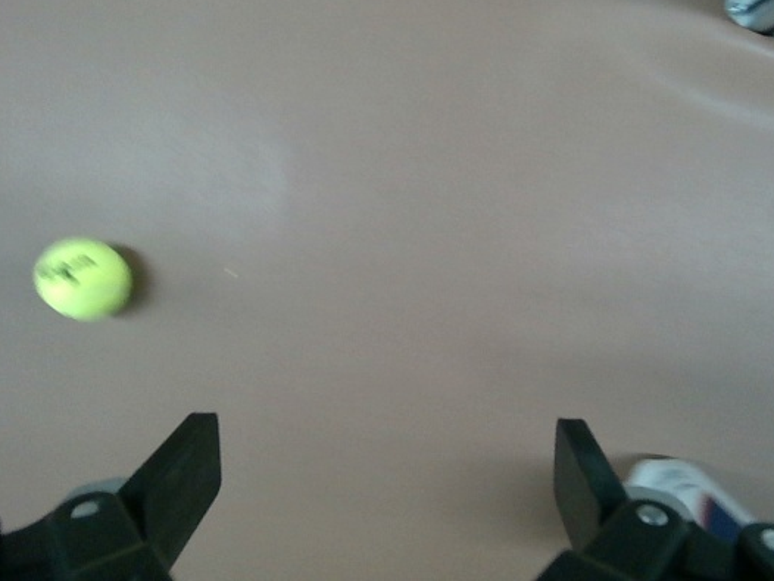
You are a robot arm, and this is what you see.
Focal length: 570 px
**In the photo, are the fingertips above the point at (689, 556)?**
yes

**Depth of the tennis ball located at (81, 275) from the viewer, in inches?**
18.8 in

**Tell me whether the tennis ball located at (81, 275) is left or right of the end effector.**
left

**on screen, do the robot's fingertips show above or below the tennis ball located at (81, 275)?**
below

